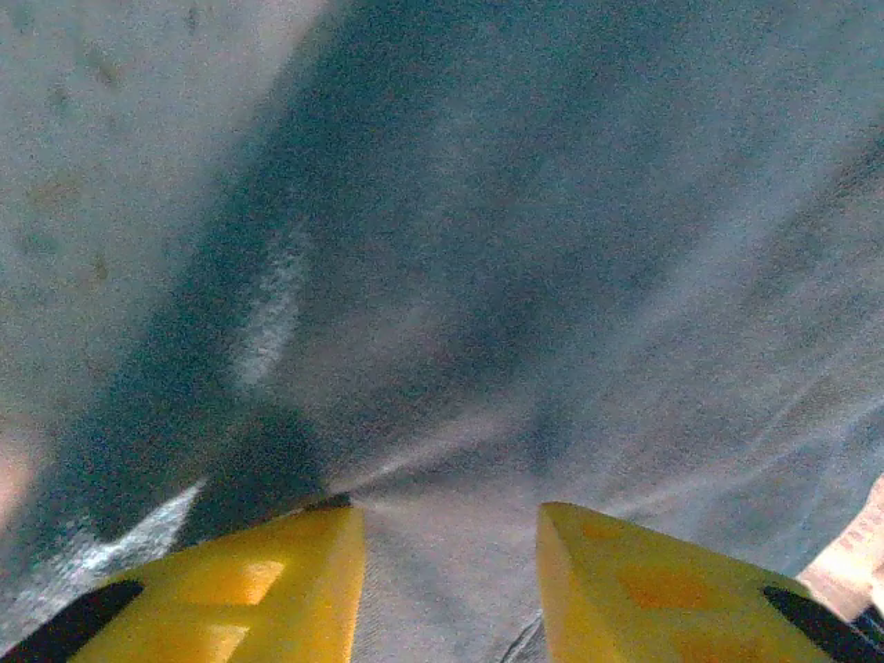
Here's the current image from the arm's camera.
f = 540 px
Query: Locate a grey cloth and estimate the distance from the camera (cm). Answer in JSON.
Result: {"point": [525, 275], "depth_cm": 8.4}
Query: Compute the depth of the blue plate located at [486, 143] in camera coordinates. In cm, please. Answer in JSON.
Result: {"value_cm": null}
